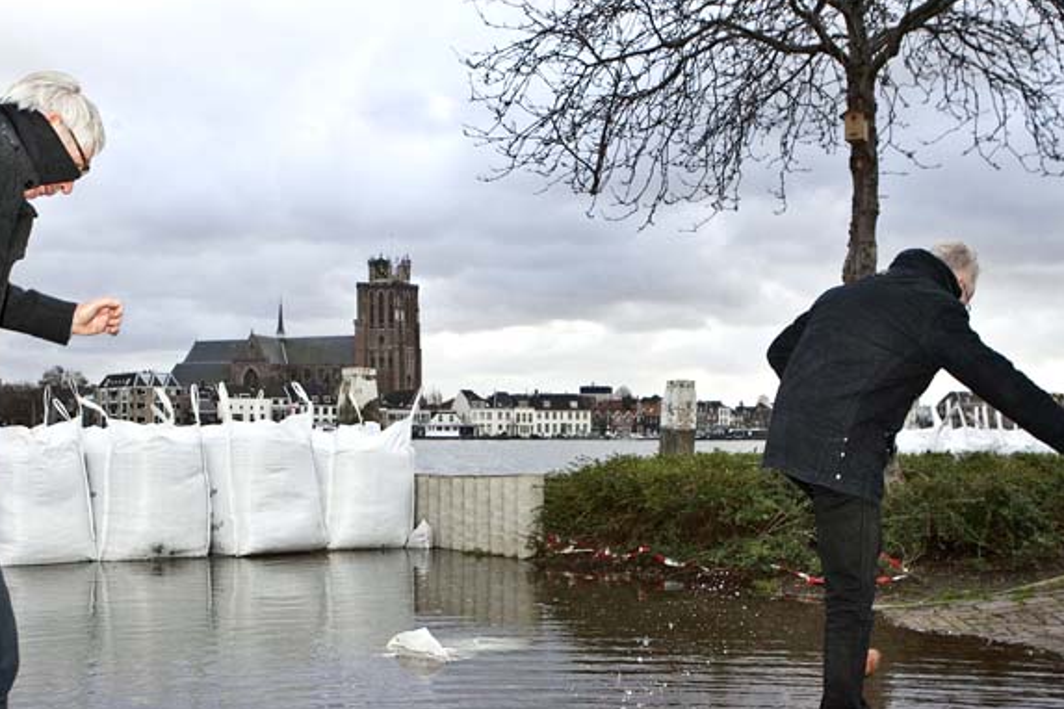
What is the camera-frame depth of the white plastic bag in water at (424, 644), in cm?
681.2
